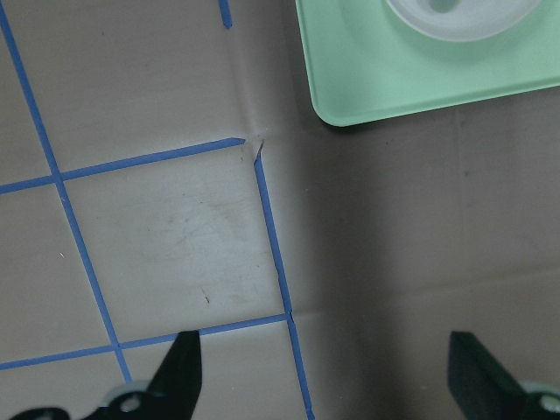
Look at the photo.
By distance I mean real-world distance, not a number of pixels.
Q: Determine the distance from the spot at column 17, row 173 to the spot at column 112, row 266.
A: ~6.1 inches
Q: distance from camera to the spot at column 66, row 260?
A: ~19.9 inches
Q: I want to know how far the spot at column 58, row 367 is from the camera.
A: ~21.4 inches
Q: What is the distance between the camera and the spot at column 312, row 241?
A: ~20.0 inches
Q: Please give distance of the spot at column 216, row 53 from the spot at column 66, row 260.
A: ~12.4 inches
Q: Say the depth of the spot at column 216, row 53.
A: ~17.7 inches
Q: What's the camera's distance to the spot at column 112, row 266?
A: ~20.1 inches
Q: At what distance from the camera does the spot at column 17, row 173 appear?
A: ~18.8 inches
